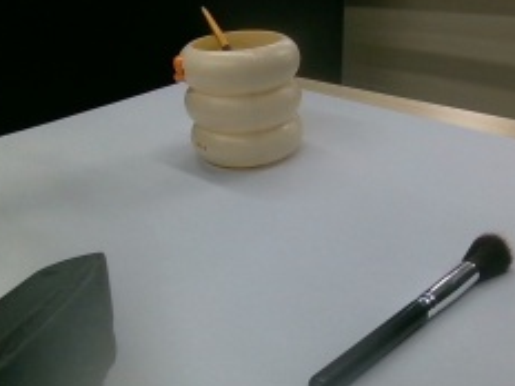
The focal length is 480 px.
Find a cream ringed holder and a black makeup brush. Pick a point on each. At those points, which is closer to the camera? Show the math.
Cream ringed holder: at (247, 98), depth ≈ 38.3 cm
Black makeup brush: at (409, 316), depth ≈ 24.1 cm
Comparison: 24.1 < 38.3
Answer: black makeup brush
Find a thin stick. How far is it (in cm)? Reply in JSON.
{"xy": [214, 27], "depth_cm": 42.3}
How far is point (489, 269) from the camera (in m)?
0.271
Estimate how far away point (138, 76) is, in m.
1.017
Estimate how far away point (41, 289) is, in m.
0.074
